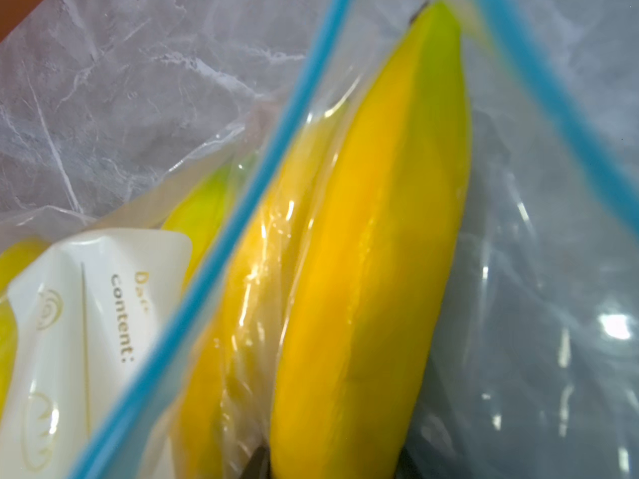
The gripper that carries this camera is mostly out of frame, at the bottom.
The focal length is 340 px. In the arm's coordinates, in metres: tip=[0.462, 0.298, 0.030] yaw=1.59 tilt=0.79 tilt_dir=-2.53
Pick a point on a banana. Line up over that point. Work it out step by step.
Banana: at (374, 272)
Spot straight below the gripper: (360, 446)
Gap right in the picture: about 0.023 m
Gap up in the picture: about 0.047 m
Picture right, in the arm's axes = (cos(yaw), sin(yaw)) = (cos(1.59), sin(1.59)) = (-0.019, 1.000)
Picture up, in the arm's axes = (-sin(yaw), cos(yaw)) = (-1.000, -0.019)
Move = gap right * picture right + gap up * picture up = 0.023 * (-0.019, 1.000) + 0.047 * (-1.000, -0.019) = (-0.047, 0.022) m
New position = tip + move = (0.462, 0.298) + (-0.047, 0.022) = (0.415, 0.320) m
Length of the move = sqrt((-0.047)^2 + 0.022^2) = 0.052 m
Lined up before the move (within 0.02 m)? 0.052 >= 0.02, so no
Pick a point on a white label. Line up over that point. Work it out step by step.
White label: at (95, 298)
Spot straight below the gripper: (360, 446)
Gap right in the picture: about -0.081 m
Gap up in the picture: about 0.045 m
Picture right, in the arm's axes = (cos(yaw), sin(yaw)) = (cos(1.59), sin(1.59)) = (-0.019, 1.000)
Picture up, in the arm's axes = (-sin(yaw), cos(yaw)) = (-1.000, -0.019)
Move = gap right * picture right + gap up * picture up = -0.081 * (-0.019, 1.000) + 0.045 * (-1.000, -0.019) = (-0.043, -0.082) m
New position = tip + move = (0.462, 0.298) + (-0.043, -0.082) = (0.419, 0.216) m
Length of the move = sqrt((-0.043)^2 + (-0.082)^2) = 0.093 m
Lined up before the move (within 0.02 m)? 0.093 >= 0.02, so no
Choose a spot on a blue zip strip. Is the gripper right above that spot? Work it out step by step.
Blue zip strip: at (629, 210)
Spot straight below the gripper: (360, 446)
Gap right in the picture: about 0.074 m
Gap up in the picture: about 0.064 m
Picture right, in the arm's axes = (cos(yaw), sin(yaw)) = (cos(1.59), sin(1.59)) = (-0.019, 1.000)
Picture up, in the arm's axes = (-sin(yaw), cos(yaw)) = (-1.000, -0.019)
Move = gap right * picture right + gap up * picture up = 0.074 * (-0.019, 1.000) + 0.064 * (-1.000, -0.019) = (-0.065, 0.073) m
New position = tip + move = (0.462, 0.298) + (-0.065, 0.073) = (0.397, 0.371) m
Length of the move = sqrt((-0.065)^2 + 0.073^2) = 0.098 m
Lined up (within 0.02 m)? 0.098 >= 0.02, so no
